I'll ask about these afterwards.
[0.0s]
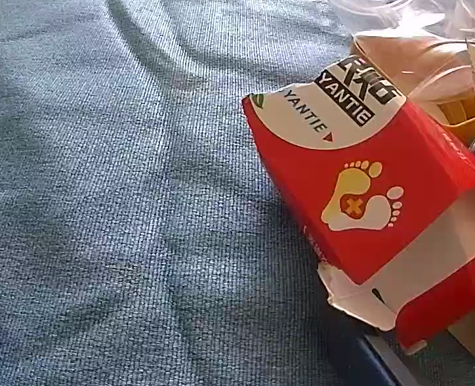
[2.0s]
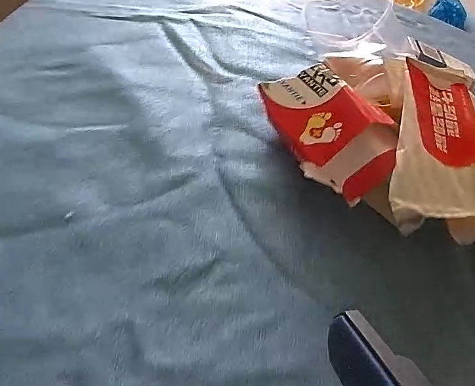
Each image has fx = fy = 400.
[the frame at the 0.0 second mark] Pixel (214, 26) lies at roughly 20.9 cm from the camera.
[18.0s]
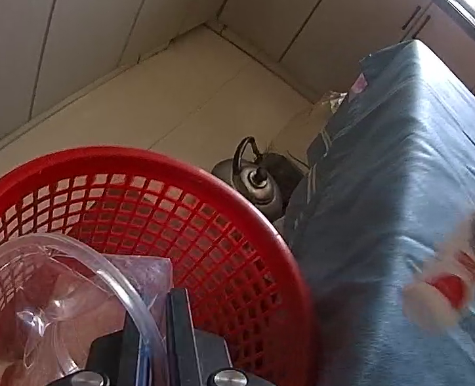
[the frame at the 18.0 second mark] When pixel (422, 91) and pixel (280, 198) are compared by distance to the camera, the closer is pixel (422, 91).
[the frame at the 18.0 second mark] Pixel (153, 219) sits 27.4 cm from the camera.
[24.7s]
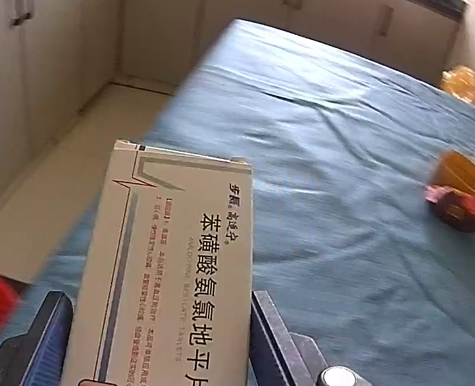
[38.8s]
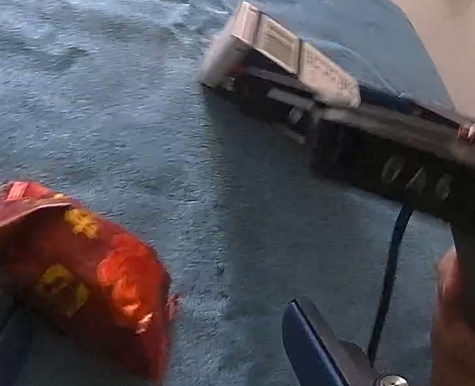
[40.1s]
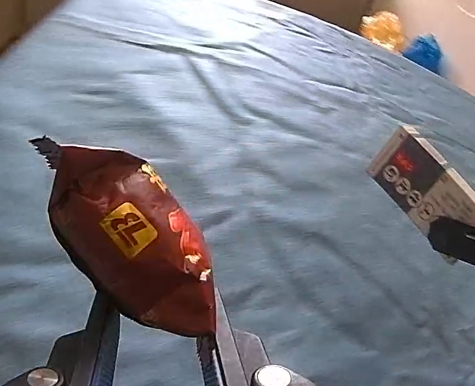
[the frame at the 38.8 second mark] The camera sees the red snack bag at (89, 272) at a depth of 10.1 cm.
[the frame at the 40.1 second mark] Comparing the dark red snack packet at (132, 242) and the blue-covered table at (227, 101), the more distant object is the blue-covered table.
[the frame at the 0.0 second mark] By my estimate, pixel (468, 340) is 11.8 cm from the camera.
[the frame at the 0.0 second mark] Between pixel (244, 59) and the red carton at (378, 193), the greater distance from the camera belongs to pixel (244, 59).
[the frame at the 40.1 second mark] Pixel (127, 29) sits 38.1 cm from the camera.
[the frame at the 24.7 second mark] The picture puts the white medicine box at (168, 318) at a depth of 10.7 cm.
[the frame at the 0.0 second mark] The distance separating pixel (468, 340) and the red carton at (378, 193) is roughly 6.6 cm.
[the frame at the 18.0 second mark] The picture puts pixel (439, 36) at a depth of 141.7 cm.
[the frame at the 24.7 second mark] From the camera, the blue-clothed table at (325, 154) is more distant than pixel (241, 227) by 26.4 cm.
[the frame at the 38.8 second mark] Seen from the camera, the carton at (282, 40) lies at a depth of 18.7 cm.
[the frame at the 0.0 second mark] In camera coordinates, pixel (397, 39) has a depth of 16.0 cm.
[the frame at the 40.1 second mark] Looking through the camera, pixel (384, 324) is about 23.7 cm away.
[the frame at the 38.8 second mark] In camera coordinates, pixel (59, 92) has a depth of 15.1 cm.
